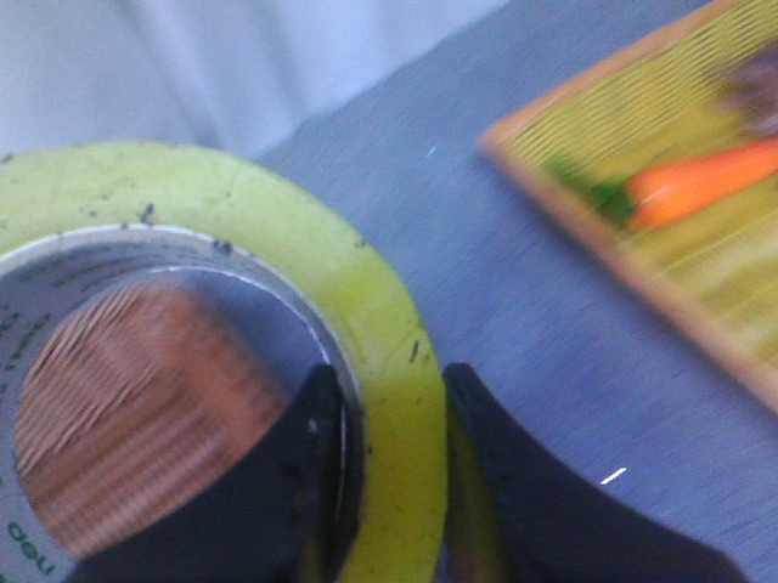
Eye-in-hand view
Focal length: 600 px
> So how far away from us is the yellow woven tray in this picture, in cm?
38.5
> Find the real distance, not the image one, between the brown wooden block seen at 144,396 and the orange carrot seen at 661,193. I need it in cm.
34.2
